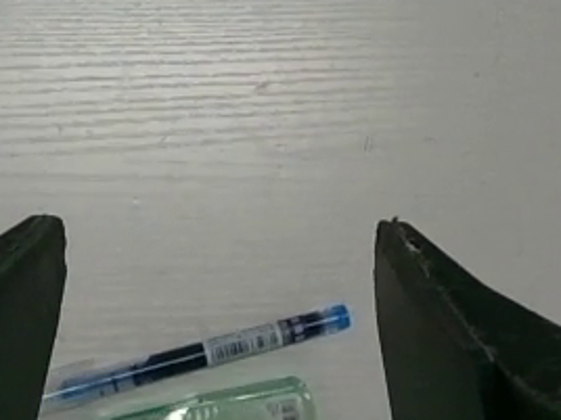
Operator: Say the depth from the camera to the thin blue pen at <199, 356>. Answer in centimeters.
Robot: 31.2
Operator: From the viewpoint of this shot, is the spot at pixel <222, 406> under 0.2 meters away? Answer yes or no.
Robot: no
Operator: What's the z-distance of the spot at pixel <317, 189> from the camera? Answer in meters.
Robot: 0.329
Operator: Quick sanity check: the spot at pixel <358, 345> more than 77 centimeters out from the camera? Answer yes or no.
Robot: no
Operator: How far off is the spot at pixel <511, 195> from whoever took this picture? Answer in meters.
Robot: 0.347
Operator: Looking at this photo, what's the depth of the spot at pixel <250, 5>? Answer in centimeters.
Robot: 32.7
